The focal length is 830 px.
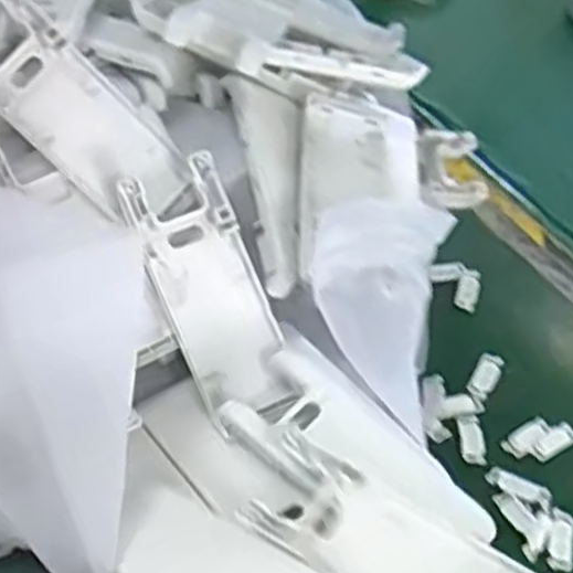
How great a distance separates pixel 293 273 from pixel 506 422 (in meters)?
0.109

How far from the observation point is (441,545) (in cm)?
28.0

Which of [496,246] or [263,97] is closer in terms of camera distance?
[263,97]

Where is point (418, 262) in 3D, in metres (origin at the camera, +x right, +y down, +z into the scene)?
(0.050, -0.008, 0.325)

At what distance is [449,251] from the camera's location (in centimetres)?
40.7

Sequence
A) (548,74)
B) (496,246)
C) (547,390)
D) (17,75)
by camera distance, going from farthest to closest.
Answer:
1. (548,74)
2. (496,246)
3. (547,390)
4. (17,75)

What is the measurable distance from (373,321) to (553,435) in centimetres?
9.6

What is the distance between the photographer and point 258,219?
1.110ft

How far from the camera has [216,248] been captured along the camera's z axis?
0.330 m

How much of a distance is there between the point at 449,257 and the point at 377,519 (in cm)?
16.2

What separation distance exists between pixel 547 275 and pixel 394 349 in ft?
0.446

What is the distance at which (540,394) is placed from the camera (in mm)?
359

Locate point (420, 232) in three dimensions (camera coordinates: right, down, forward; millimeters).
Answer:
(51, -20, 328)

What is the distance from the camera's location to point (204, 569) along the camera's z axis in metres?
0.256

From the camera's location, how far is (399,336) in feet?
1.034

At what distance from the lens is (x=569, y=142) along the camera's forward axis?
2.569ft

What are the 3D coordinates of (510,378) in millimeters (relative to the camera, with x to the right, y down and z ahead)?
(96, 40, 364)

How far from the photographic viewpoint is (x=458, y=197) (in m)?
0.412

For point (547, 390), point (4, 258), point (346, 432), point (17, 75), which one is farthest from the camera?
point (547, 390)

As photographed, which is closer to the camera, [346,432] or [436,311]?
[346,432]

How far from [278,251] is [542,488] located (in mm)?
137

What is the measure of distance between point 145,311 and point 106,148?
0.092m
